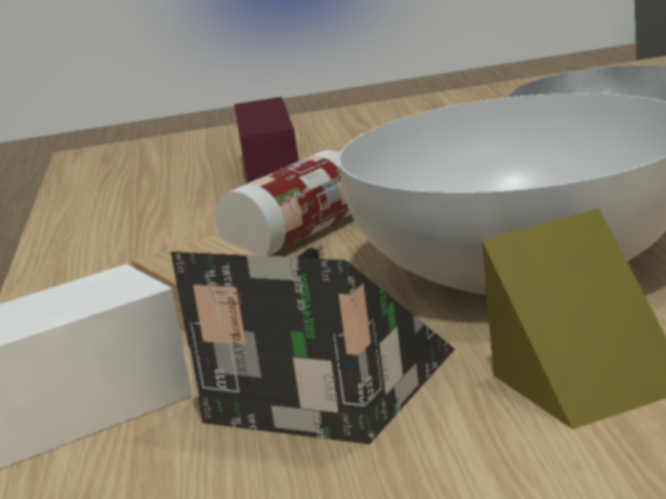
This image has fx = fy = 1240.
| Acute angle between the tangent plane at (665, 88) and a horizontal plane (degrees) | 76 |
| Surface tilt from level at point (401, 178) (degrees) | 65 |
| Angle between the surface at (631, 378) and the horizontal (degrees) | 46 |
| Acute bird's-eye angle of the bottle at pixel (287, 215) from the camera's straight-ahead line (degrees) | 42 |
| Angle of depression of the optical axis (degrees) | 19 |
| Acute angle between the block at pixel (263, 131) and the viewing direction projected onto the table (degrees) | 4 |
